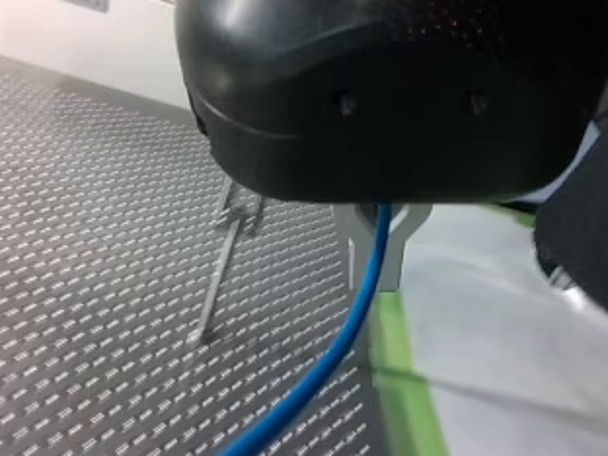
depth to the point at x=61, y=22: 122.4 cm.
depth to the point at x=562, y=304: 73.5 cm.
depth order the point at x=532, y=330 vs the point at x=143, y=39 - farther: The point at x=143, y=39.
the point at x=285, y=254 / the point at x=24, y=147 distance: 29.6 cm.
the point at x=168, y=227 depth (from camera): 59.8 cm.
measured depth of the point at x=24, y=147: 64.2 cm.
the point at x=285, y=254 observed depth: 62.3 cm.
